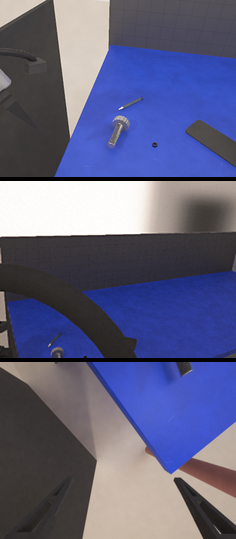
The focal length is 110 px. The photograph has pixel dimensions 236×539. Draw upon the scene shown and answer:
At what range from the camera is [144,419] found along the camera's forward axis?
0.209 m

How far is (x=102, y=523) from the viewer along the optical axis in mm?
1155

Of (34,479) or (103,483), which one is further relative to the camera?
(103,483)

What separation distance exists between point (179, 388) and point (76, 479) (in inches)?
18.43

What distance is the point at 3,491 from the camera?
20.6cm

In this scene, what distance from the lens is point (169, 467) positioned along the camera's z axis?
0.237 metres

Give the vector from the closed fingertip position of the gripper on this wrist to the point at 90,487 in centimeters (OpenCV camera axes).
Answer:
(-14.0, 15.7, 42.3)

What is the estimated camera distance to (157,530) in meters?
1.279

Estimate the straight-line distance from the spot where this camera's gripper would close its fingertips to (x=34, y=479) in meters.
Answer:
0.295

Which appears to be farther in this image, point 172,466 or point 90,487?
point 90,487

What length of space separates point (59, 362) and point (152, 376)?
998 mm

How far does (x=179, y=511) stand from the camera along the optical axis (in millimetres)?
1276

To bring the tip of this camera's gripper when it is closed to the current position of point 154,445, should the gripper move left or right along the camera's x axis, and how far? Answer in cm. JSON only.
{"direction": "right", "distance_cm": 7.1}

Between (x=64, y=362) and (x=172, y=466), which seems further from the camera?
(x=64, y=362)

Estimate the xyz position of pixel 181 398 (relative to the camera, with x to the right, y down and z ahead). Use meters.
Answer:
(0.129, -0.104, 0.213)

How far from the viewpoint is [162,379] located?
201mm

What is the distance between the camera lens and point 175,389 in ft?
0.681

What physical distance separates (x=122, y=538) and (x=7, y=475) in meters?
1.422

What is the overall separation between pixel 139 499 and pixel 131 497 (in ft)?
0.314

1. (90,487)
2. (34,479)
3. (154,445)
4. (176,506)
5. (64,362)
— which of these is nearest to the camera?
(154,445)

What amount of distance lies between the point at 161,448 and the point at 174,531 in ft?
5.289

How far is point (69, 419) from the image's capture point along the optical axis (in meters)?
0.921

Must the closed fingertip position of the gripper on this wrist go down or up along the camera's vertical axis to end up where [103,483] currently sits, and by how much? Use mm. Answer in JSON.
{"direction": "down", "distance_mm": 304}

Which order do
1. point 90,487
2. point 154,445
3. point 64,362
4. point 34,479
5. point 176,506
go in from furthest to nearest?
point 176,506 > point 64,362 > point 90,487 > point 34,479 > point 154,445

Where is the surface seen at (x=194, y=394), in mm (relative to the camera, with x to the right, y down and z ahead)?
(156, -113, 215)

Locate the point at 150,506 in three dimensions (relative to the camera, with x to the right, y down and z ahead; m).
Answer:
(0.367, 0.635, 1.202)
